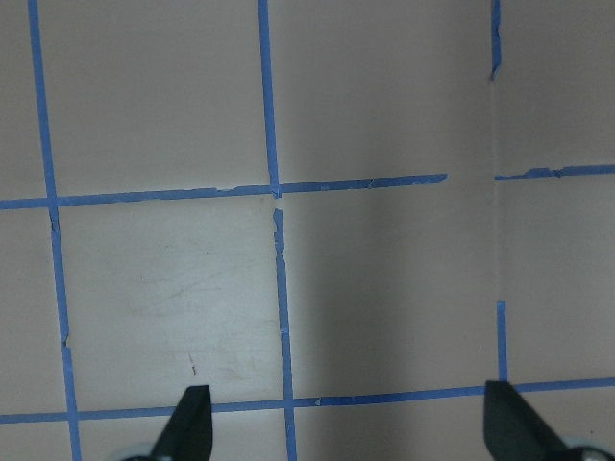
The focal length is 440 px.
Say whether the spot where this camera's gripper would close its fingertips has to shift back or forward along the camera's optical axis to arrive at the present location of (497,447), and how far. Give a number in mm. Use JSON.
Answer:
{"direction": "back", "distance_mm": 25}

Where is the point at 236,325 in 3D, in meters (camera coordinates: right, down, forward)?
(-0.082, 0.105, 0.487)

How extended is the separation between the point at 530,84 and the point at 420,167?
146 mm

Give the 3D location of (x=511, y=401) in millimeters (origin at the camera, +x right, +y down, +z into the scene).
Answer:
(58, 50, 128)

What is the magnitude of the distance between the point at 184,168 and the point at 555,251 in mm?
414

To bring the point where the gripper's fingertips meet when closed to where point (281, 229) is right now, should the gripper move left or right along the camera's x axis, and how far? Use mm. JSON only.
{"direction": "left", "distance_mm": 45}

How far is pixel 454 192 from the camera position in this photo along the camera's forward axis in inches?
18.91

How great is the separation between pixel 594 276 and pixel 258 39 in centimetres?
44.6

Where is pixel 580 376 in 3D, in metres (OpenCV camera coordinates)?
(0.303, 0.166, 0.499)

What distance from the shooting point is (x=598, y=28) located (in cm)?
47.0

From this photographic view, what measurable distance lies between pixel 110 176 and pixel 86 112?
0.07 m

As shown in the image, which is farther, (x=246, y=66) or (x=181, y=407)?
(x=246, y=66)

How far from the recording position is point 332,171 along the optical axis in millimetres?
476

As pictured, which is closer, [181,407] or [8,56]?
[181,407]

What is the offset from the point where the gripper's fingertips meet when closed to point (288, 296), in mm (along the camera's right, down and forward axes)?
(-37, 14, 325)

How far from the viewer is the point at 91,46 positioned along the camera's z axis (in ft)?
1.52

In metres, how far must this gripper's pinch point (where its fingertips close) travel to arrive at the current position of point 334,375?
0.35

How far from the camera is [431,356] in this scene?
0.49m

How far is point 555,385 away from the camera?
0.50m

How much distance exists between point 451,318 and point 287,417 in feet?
0.70

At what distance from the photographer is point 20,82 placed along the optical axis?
463 mm

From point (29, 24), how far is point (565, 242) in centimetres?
61.6

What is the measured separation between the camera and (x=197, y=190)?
18.72 inches

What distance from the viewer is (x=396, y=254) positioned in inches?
19.06
